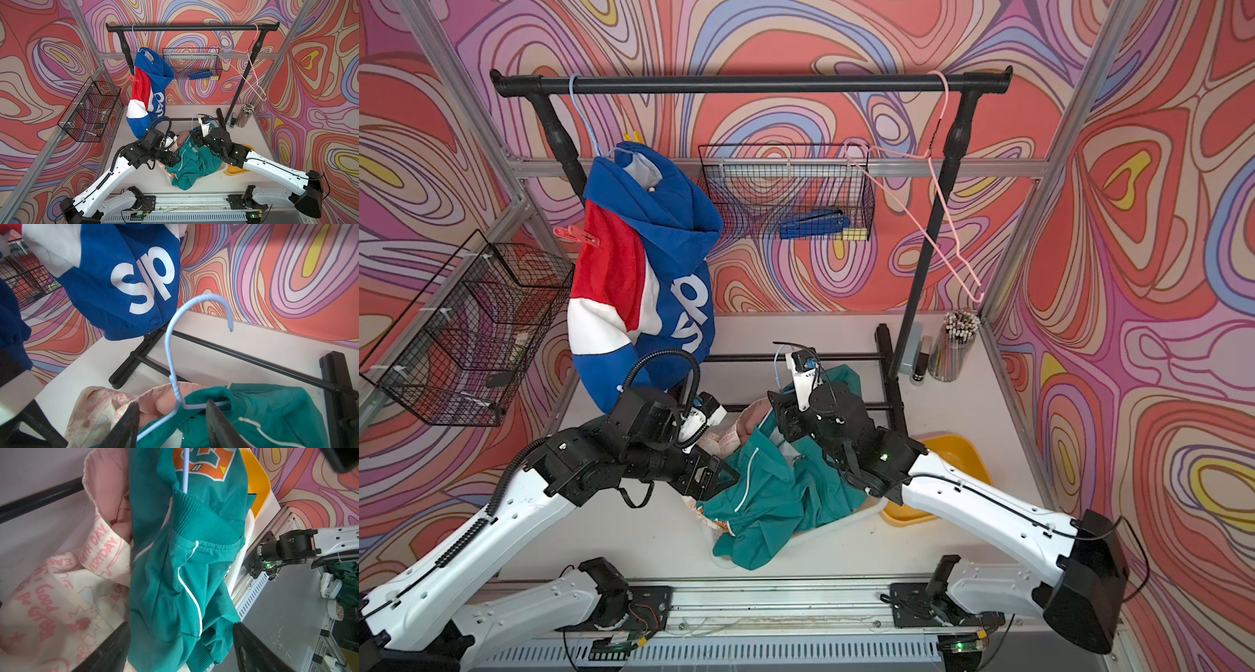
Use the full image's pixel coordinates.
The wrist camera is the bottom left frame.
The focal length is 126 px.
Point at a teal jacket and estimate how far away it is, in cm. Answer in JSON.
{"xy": [175, 567], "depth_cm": 11.1}
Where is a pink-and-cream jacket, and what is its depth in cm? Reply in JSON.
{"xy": [58, 603], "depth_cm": 11.4}
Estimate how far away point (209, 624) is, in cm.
18.2
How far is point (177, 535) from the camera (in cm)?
10.0
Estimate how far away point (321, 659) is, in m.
0.501
